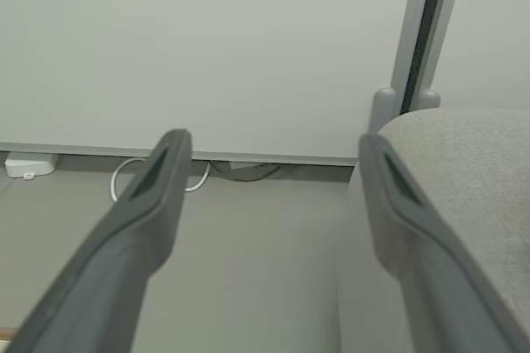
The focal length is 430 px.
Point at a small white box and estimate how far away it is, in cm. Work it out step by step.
Pixel: (26, 165)
Edge pixels: (5, 164), (55, 167)
Size in pixels = √((55 - 5)² + (167 - 164)²) = 50 px
Actual size ≈ 9.7 cm
Distance = focal length × actual size / size in pixels = 430 × 9.7 / 50 = 83.4 cm
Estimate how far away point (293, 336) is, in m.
0.61
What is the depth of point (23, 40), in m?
0.73
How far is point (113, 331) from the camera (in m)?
0.07
